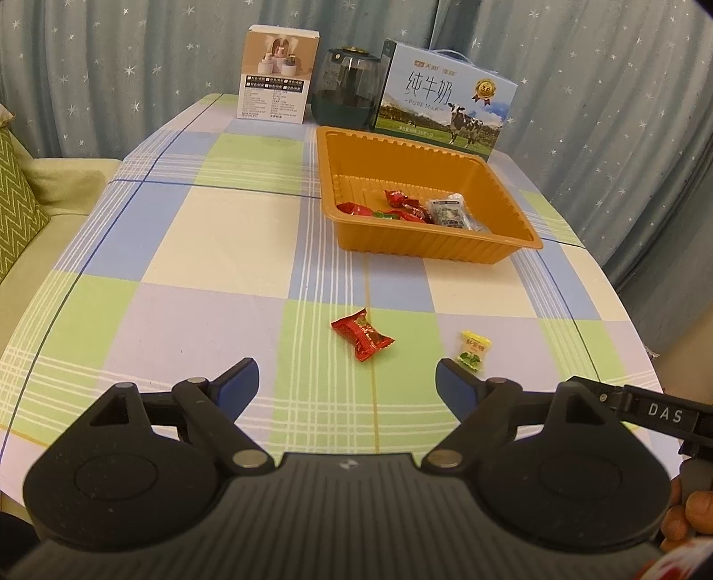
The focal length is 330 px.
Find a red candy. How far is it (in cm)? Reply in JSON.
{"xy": [362, 336], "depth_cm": 27.1}
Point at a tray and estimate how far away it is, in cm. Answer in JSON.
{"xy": [357, 147], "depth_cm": 44.7}
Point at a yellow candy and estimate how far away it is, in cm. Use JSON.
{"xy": [473, 350], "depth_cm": 29.6}
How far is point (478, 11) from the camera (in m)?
0.547
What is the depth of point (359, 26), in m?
0.655
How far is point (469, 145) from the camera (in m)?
0.646
